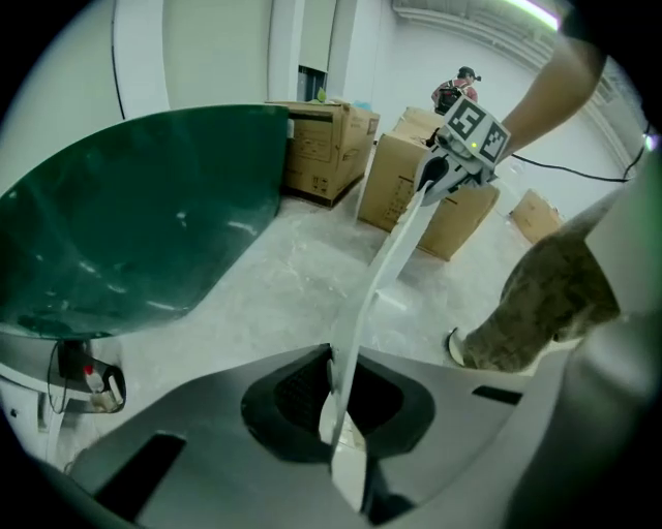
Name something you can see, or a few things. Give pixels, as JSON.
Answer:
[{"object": "bathtub", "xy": [136, 227]}]

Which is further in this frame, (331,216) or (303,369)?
(331,216)

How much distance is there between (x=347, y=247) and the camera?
73.9 cm

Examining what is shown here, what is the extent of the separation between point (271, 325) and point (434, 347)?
59.8 cm

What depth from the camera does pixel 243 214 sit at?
1.727ft

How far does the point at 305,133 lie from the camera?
24.47 inches

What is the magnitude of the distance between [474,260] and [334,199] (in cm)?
99.3

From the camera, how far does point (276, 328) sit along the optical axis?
0.48 metres

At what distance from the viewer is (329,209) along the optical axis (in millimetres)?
914

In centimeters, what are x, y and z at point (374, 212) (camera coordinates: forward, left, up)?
(80.1, -23.6, 28.3)

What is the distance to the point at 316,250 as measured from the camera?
27.69 inches

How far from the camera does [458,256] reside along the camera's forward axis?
2.681 ft

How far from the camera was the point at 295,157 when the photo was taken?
2.445ft

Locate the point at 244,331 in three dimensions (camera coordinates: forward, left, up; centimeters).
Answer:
(45.6, 28.5, -22.0)

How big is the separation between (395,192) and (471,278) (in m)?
0.65

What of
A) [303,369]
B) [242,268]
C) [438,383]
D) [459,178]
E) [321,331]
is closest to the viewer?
[438,383]

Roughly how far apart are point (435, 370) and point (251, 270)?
0.66 meters

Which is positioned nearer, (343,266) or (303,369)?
(303,369)
